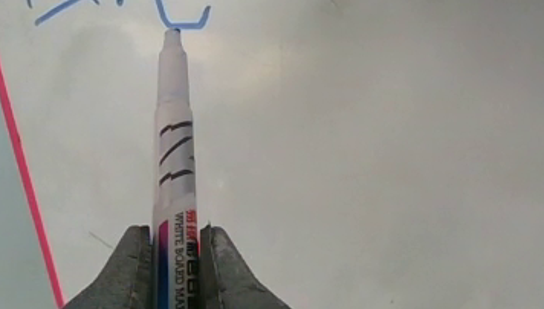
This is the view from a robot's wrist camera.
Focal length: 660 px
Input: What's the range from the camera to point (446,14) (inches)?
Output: 11.6 in
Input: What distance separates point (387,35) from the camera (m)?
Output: 0.303 m
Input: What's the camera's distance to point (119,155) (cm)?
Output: 35.9 cm
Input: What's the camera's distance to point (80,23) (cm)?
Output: 32.0 cm
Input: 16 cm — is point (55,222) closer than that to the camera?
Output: no
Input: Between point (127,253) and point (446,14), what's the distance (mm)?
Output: 216 mm
